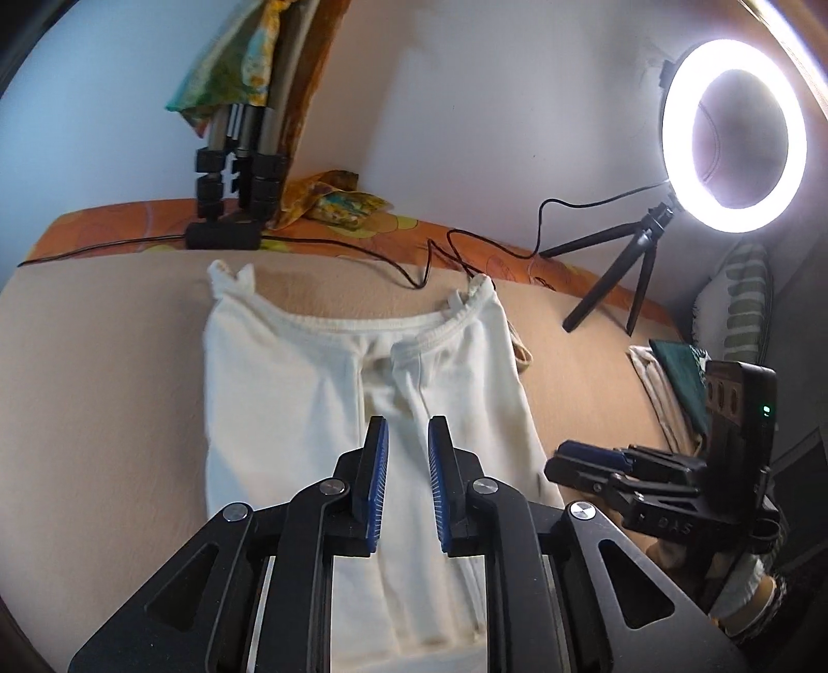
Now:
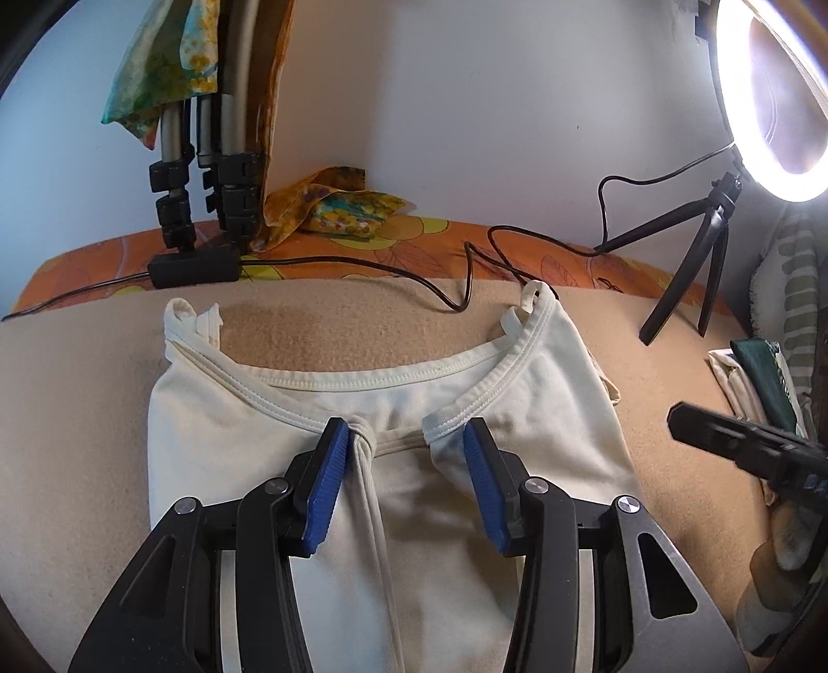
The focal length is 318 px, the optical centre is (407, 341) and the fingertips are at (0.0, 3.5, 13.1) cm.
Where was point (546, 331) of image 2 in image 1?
[481, 309]
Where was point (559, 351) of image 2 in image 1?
[488, 323]
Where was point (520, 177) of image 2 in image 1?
[478, 193]
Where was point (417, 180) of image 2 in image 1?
[399, 187]
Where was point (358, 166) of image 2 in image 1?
[354, 171]
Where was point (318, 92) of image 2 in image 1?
[332, 110]
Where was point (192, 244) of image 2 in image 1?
[217, 216]
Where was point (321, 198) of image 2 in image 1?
[324, 194]
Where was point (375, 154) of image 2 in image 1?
[369, 164]
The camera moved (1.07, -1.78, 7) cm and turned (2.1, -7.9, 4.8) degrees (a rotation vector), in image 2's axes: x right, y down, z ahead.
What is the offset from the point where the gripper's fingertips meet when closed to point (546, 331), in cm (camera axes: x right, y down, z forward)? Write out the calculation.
In image 1: (481, 309)
Lens distortion: too large to triangulate
Depth by eye ≈ 15.5 cm
Right of the camera ≈ 7.3 cm
Down from the camera ≈ -0.6 cm
Offset = (right, down, depth) − fingertips = (7.3, -0.6, 15.5) − (0.0, 3.5, 13.1) = (7.3, -4.1, 2.4) cm
Between the fingers? no
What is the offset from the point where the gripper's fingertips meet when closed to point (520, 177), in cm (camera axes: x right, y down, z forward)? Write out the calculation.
In image 1: (478, 193)
Lens distortion: too large to triangulate
Depth by eye ≈ 22.9 cm
Right of the camera ≈ 9.5 cm
Down from the camera ≈ -13.8 cm
Offset = (right, down, depth) − fingertips = (9.5, -13.8, 22.9) − (0.0, 3.5, 13.1) = (9.5, -17.3, 9.8) cm
Between the fingers? no
